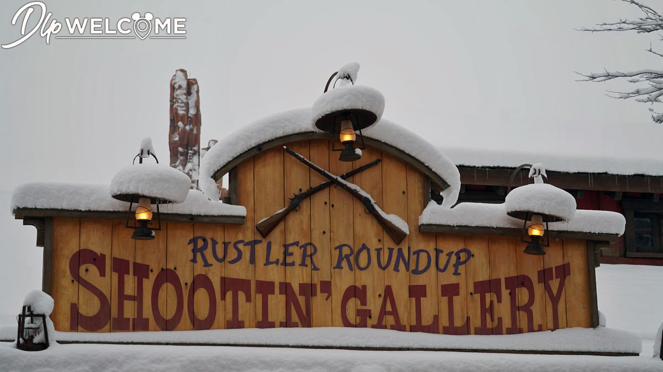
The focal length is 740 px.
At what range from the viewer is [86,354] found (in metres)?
5.77

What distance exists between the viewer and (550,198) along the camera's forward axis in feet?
22.8

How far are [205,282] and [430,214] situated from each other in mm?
2291

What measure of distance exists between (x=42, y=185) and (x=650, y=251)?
41.6ft

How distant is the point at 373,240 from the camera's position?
23.8 ft

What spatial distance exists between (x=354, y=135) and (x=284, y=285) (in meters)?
1.60

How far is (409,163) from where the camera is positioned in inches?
289

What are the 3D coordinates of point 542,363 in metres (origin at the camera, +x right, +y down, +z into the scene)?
(1.80, 1.52, 6.28)

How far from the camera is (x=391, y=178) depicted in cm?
738

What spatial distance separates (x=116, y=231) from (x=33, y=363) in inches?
61.2

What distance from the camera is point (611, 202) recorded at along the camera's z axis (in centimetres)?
1509

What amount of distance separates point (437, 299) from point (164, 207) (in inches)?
110

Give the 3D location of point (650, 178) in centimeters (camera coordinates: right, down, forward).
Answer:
(617, -14, 1424)

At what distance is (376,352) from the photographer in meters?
6.30

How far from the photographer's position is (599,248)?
767 cm

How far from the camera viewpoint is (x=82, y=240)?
6789mm

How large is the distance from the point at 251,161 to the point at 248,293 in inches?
50.7

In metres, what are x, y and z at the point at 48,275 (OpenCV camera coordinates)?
(-2.57, 0.81, 6.67)
